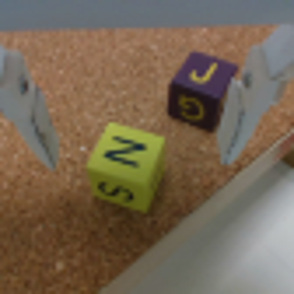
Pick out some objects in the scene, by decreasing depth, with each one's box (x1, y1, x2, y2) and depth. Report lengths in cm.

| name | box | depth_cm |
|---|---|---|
| purple letter cube | [168, 52, 238, 130] | 23.9 |
| yellow-green letter cube | [88, 122, 164, 214] | 19.9 |

